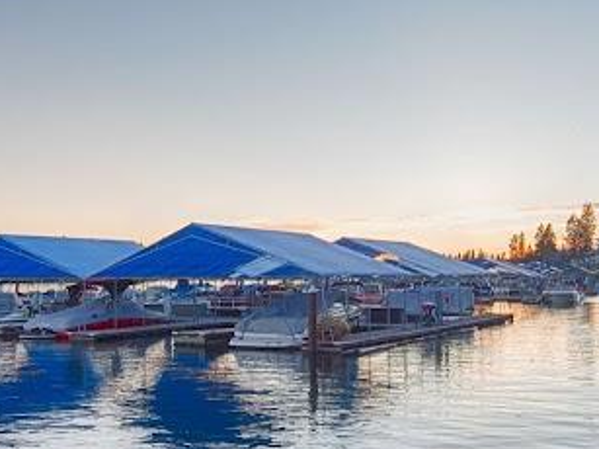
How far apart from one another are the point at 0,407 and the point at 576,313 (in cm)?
5818

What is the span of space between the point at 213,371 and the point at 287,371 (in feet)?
7.92

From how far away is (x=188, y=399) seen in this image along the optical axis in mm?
27171

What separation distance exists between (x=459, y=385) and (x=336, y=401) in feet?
17.0

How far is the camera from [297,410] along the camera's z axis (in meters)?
24.6

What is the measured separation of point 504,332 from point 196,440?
119ft

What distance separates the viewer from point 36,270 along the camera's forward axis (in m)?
52.9

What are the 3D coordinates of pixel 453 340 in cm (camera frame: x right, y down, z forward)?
(703, 525, 4847)

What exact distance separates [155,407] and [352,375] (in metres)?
8.54

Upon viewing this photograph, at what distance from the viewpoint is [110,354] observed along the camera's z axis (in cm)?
4218

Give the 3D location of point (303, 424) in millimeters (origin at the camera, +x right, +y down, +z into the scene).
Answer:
(82, 4162, 22372)

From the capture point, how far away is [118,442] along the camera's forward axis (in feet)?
67.2

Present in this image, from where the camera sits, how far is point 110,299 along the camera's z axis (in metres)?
52.3

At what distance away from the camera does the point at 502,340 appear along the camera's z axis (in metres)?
48.9

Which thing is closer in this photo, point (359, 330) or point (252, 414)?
point (252, 414)

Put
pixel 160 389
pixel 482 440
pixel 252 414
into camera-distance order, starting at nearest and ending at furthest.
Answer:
pixel 482 440
pixel 252 414
pixel 160 389

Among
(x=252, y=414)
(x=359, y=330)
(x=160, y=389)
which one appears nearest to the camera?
(x=252, y=414)

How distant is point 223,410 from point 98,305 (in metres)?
27.4

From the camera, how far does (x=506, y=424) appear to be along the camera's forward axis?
73.3 feet

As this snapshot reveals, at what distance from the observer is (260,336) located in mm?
42497

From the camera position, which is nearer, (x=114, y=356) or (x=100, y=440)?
(x=100, y=440)

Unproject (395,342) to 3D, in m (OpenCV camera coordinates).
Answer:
(4.13, 5.05, 45.90)

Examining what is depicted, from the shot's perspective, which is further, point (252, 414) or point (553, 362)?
point (553, 362)
